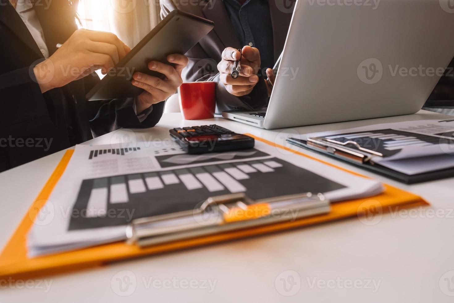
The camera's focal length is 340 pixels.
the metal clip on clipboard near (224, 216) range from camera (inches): 7.6
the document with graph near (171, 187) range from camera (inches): 9.2
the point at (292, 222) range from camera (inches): 8.0
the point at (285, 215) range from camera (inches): 8.0
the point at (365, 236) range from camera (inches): 7.8
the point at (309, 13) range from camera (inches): 13.7
